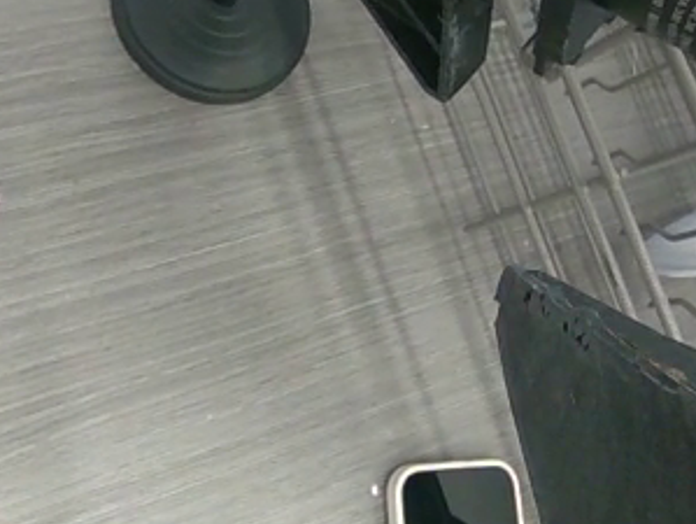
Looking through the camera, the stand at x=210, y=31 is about 46.9 cm away.
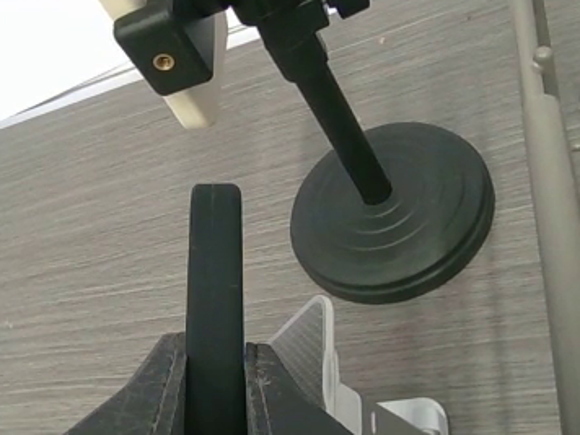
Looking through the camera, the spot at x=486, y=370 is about 29.7 cm away.
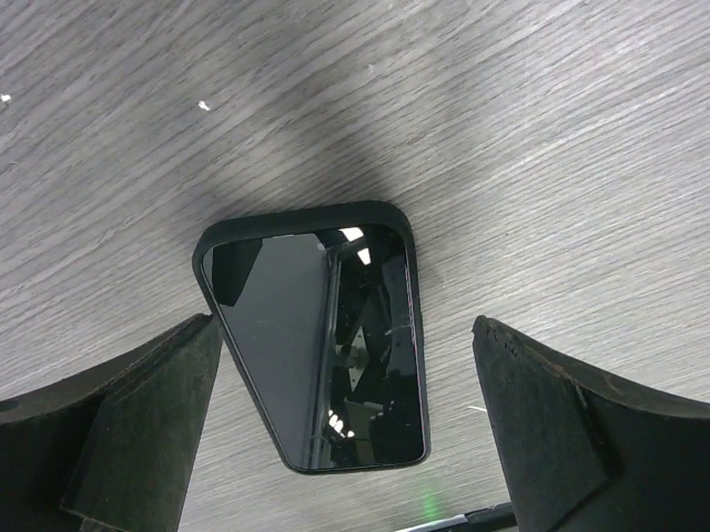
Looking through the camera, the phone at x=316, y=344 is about 17.0 cm away.
